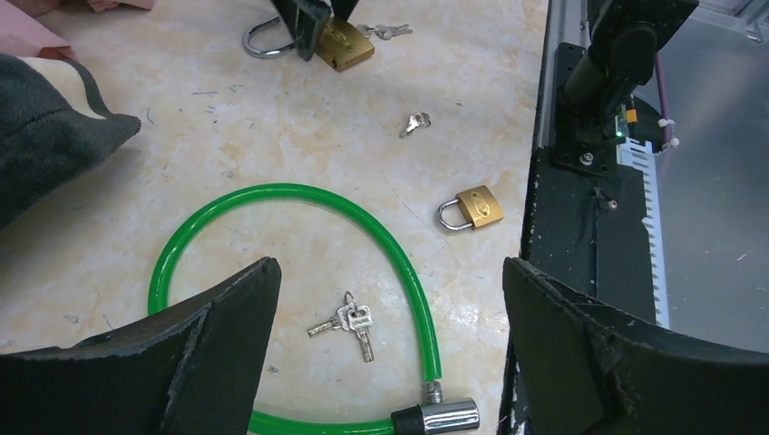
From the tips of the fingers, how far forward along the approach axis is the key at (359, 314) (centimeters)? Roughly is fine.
5 cm

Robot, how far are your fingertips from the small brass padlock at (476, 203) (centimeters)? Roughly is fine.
22 cm

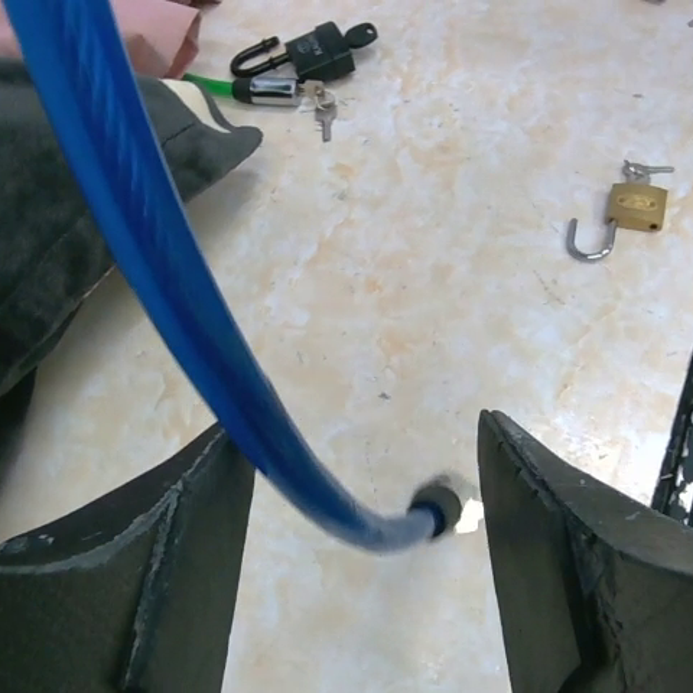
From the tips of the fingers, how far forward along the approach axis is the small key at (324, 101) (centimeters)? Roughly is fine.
42 cm

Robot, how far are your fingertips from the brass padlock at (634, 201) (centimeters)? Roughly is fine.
35 cm

